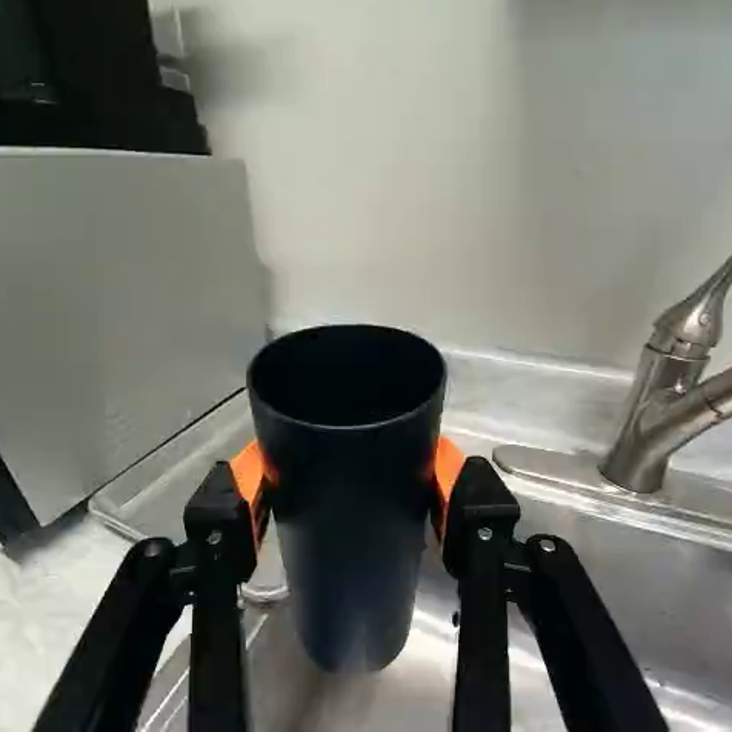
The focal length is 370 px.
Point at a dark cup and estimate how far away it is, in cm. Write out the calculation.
Position in the image: (348, 397)
Opposite edges: (346, 326), (346, 669)
Size in the image = 669 - 326 = 343 px
Real size ≈ 16.4 cm
Distance from the camera = focal length · real size / size in the image = 370 · 16.4 / 343 = 17.7 cm
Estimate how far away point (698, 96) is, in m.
0.31
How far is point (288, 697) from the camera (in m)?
0.26
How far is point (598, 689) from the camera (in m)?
0.08
